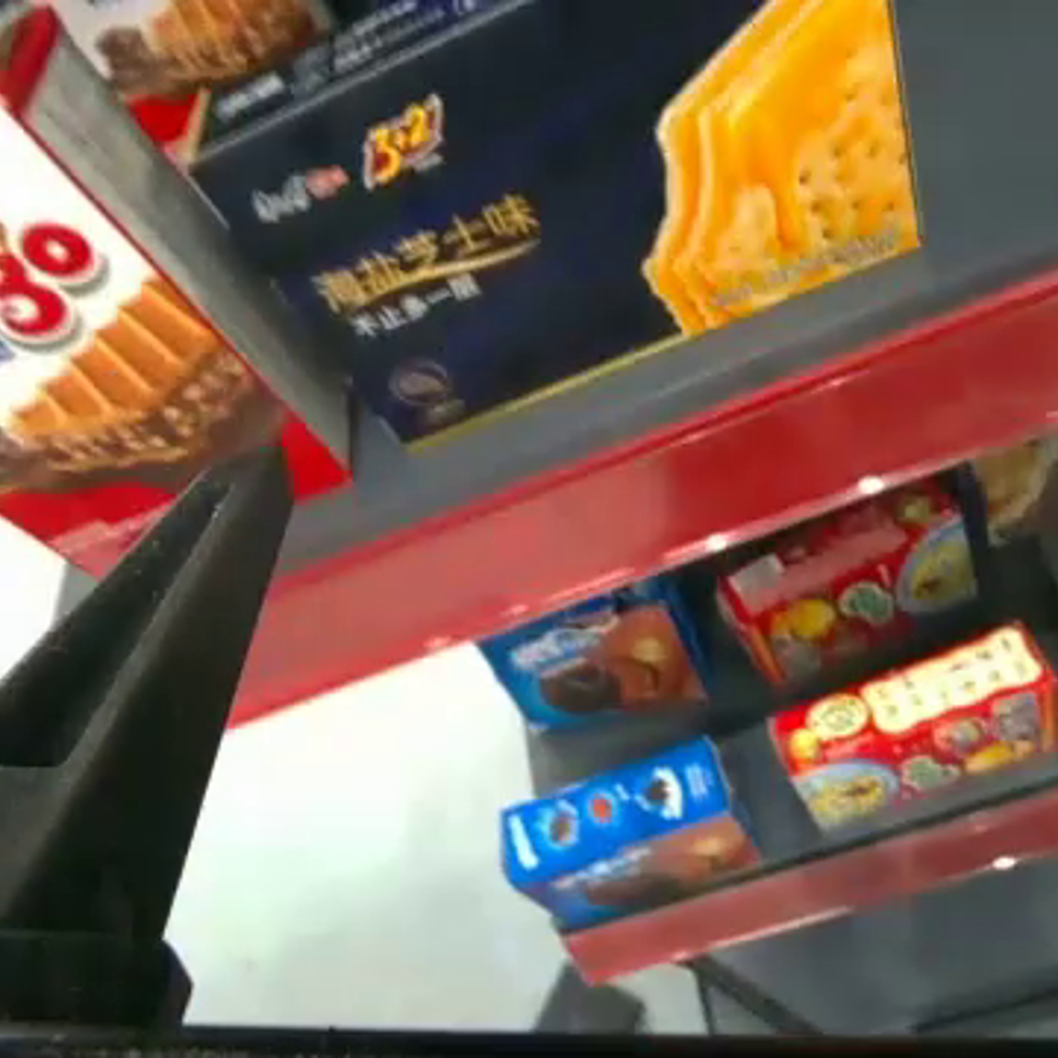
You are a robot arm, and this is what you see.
Sanity check: how long is the dark blue cracker box located at x=618, y=841 really? Give it in centimetres. Digits only. 13.6
Tell me the distance between the camera and the dark blue cracker box located at x=618, y=841. Give it in centimetres. Digits only. 54.6
